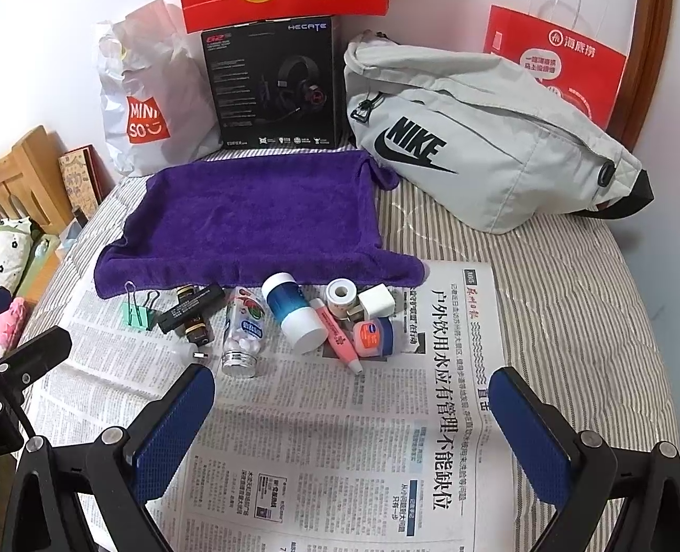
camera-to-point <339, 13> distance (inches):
13.0
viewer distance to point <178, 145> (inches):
18.6
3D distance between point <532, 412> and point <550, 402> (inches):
9.4
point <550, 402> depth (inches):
9.5
